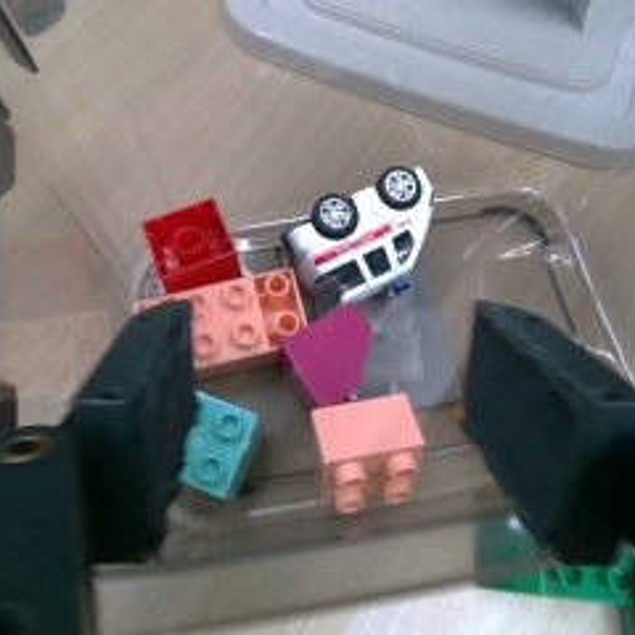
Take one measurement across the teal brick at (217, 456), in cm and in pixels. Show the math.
Actual size ≈ 3.2 cm
Edges: (208, 494), (230, 404)
Size in the image = sqrt((230 - 208)^2 + (494 - 404)^2) = 93 px
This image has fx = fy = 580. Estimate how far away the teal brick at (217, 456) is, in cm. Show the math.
Depth = focal length * actual size / size in the image = 580 * 3.2 / 93 = 20.0 cm
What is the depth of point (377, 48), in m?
0.292
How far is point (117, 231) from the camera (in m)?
0.259
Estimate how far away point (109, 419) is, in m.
0.074
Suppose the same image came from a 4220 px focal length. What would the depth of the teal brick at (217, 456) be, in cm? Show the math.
Depth = focal length * actual size / size in the image = 4220 * 3.2 / 93 = 145.2 cm
